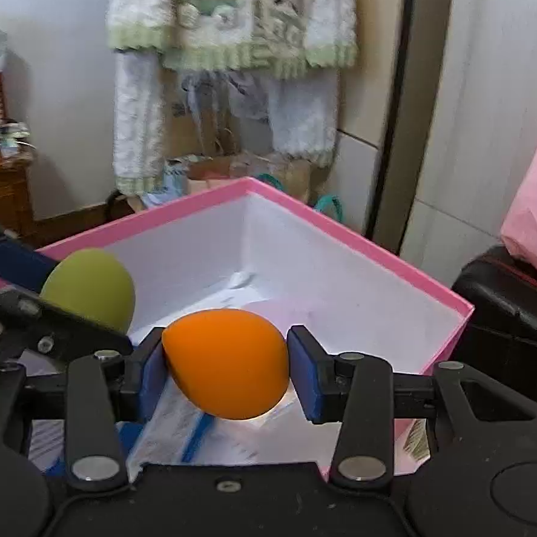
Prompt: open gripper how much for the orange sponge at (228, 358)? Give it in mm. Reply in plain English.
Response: For the orange sponge at (228, 358), the width is 36 mm.

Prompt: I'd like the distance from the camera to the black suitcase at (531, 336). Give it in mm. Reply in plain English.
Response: The z-distance from the camera to the black suitcase at (531, 336) is 580 mm.

